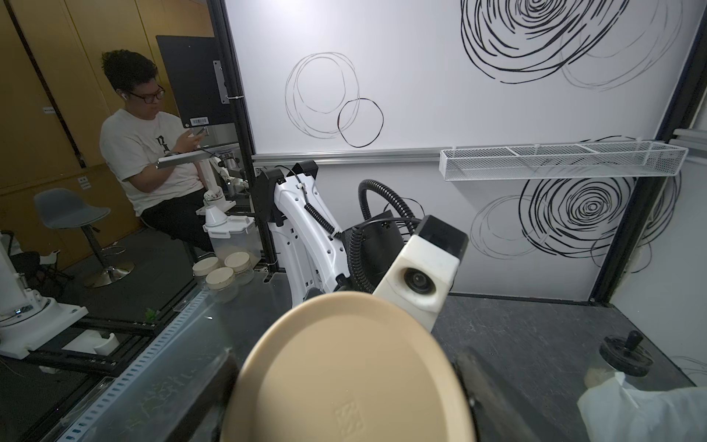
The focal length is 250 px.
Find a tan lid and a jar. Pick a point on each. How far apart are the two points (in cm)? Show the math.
Tan lid: at (219, 278), depth ~ 75.3 cm
Jar: at (236, 261), depth ~ 82.3 cm
Gap across the image ~ 4.3 cm
Depth gap = 82.3 - 75.3 = 7.0 cm
Total distance = sqrt(gap across the image**2 + depth gap**2) = sqrt(4.3**2 + 7.0**2) = 8.2 cm
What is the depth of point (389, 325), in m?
0.09
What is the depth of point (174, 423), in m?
0.06
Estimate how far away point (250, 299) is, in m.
0.78
